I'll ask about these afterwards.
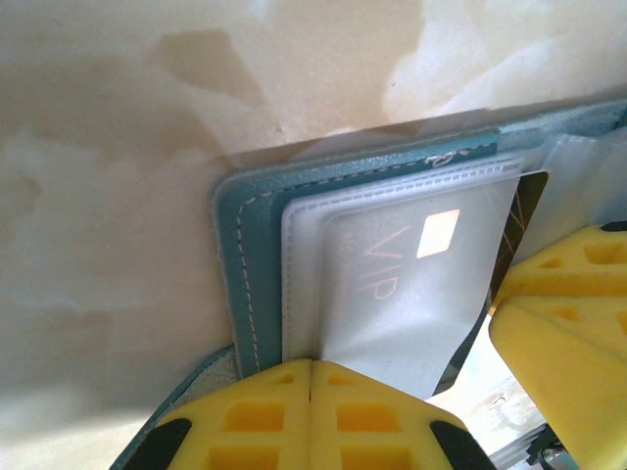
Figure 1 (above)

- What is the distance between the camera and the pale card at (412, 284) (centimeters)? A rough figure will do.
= 9
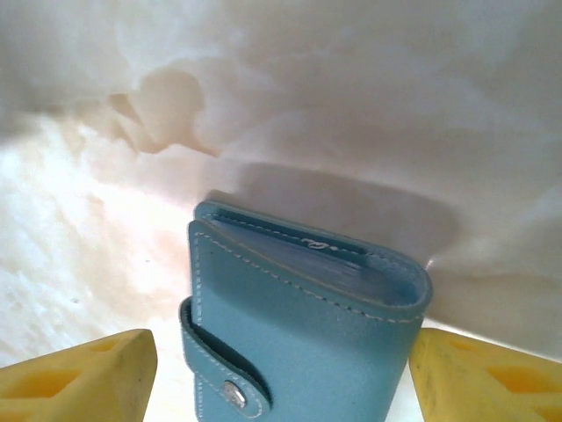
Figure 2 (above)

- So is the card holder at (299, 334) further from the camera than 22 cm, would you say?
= no
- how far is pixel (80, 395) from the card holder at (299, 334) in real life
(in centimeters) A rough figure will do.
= 5
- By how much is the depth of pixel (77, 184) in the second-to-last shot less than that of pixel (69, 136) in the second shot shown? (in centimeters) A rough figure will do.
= 8
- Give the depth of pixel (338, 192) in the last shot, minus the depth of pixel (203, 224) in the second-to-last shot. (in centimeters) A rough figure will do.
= 3
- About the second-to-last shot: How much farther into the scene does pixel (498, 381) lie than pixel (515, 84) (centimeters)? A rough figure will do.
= 11
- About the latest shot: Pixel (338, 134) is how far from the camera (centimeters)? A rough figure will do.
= 9
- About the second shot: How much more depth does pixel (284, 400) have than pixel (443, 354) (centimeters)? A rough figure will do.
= 3
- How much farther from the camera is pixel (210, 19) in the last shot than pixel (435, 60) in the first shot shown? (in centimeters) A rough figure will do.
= 3
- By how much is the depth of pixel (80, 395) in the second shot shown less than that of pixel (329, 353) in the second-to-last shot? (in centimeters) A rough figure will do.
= 3
